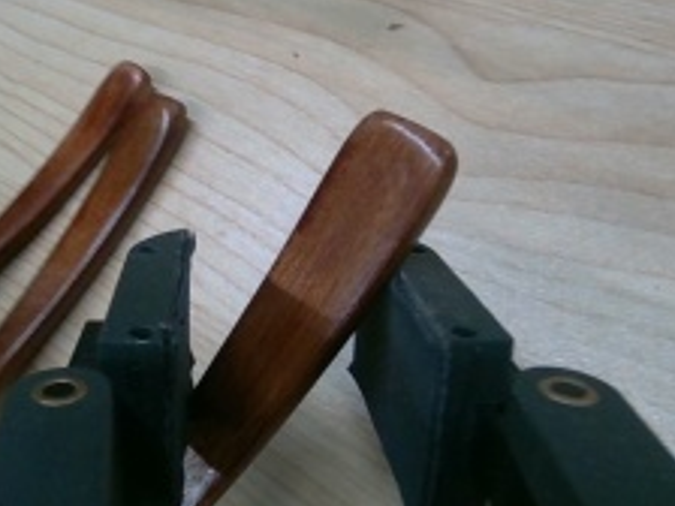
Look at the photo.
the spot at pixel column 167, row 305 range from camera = 3 inches
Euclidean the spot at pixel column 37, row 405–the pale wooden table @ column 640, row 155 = 4 inches
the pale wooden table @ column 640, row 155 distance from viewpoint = 5 inches
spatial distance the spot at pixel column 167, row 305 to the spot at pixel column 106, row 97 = 4 inches
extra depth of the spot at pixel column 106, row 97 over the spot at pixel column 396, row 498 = 2 inches
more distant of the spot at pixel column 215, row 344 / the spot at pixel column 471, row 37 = the spot at pixel column 471, row 37
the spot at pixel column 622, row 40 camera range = 5 inches
